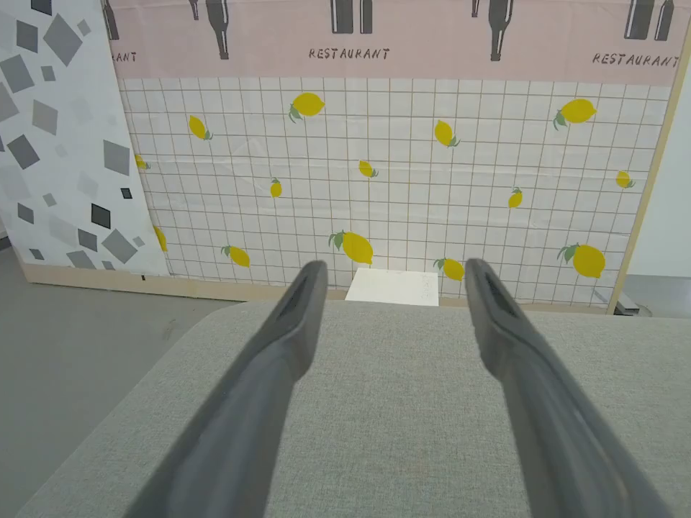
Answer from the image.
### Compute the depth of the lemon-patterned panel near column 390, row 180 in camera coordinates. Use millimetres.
The distance from the camera to the lemon-patterned panel near column 390, row 180 is 846 mm.

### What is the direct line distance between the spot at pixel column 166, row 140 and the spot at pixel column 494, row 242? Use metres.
The real-world distance between the spot at pixel column 166, row 140 and the spot at pixel column 494, row 242 is approximately 0.864 m.

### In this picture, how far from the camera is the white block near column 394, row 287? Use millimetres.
The white block near column 394, row 287 has a depth from the camera of 880 mm.

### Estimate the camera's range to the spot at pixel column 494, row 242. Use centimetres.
Looking through the camera, the spot at pixel column 494, row 242 is about 85.8 cm away.

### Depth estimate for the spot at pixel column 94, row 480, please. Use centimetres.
From the lens, the spot at pixel column 94, row 480 is about 26.9 cm away.

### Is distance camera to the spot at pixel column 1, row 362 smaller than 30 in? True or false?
false

